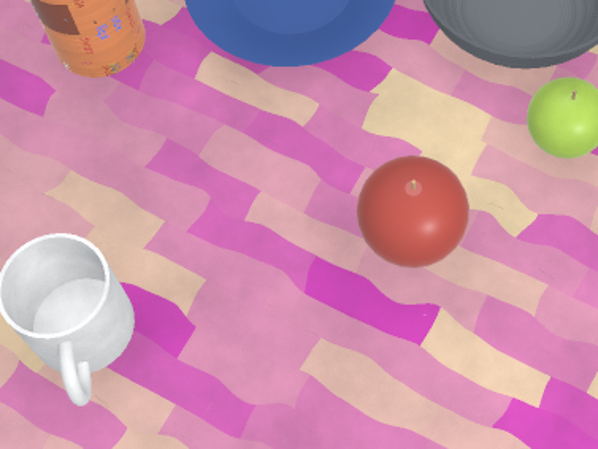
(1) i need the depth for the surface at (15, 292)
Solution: 815 mm
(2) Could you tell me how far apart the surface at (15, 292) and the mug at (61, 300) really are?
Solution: 54 mm
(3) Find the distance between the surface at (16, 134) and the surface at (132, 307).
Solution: 186 mm
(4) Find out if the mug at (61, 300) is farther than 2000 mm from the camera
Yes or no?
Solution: no
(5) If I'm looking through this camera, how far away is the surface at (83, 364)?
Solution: 820 mm
